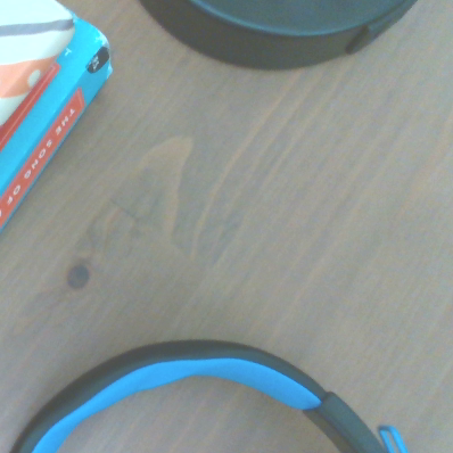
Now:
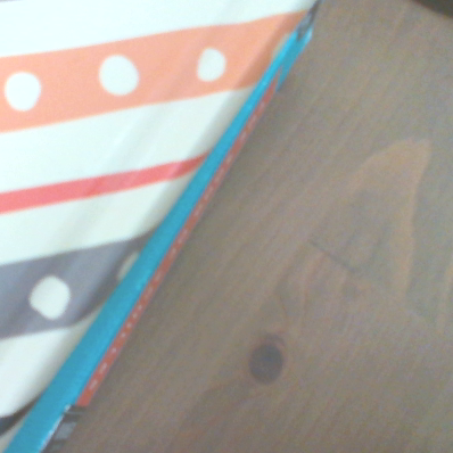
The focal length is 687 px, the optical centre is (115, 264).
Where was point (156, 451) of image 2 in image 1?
[3, 329]
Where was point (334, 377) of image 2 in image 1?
[121, 286]
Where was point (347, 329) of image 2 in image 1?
[132, 256]
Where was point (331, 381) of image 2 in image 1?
[120, 289]
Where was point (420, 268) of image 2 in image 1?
[182, 219]
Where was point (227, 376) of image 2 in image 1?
[52, 284]
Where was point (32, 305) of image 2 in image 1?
out of view
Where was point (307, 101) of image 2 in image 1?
[114, 110]
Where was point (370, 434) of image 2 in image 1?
[143, 323]
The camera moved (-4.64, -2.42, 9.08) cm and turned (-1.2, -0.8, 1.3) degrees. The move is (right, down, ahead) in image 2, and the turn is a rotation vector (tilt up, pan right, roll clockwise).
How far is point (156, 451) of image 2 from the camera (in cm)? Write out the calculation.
Same point in image 1: (3, 329)
Lens distortion: small
Without the rotation = (3, 329) rotated by (1.2, 0.8, -1.3) degrees = (14, 317)
Disparity in x = 14 − 156 = -142 px
Pixels from centre = 14 − 115 = -101 px
Depth = (focal length × move right − pixels from centre × move ahead) / disparity = (687 × (-4.64) − (-101) × 9.08) / (-142) = (-3187.68 − (-917.08)) / (-142) = -2270.6 / (-142) = 16.0 cm
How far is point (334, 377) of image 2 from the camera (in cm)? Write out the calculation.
Same point in image 1: (121, 286)
Lens distortion: small
Without the rotation = (121, 286) rotated by (1.2, 0.8, -1.3) degrees = (131, 271)
Disparity in x = 131 − 334 = -203 px
Pixels from centre = 131 − 115 = 16 px
Depth = (focal length × move right − pixels from centre × move ahead) / disparity = (687 × (-4.64) − 16 × 9.08) / (-203) = (-3187.68 − 145.28) / (-203) = -3332.96 / (-203) = 16.4 cm
